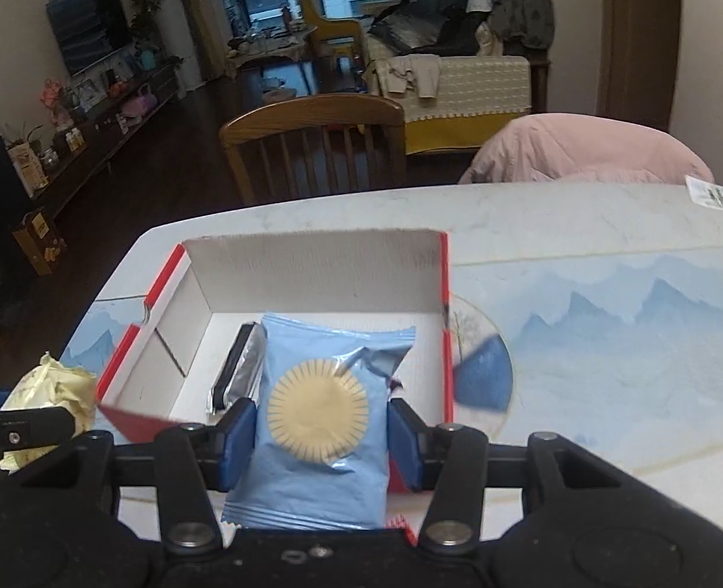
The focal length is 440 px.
The distance between the lens and the blue snack packet located at [317, 429] is 0.13 m.
The camera sees the spot at [357, 1] at a depth of 4.00 m.
Looking through the camera, the spot at [538, 321] is about 0.44 m away.
Of the pair the spot at [645, 559] and the spot at [136, 92], the one farther out is the spot at [136, 92].
In this image, the depth of the spot at [43, 1] is roughly 2.06 m.
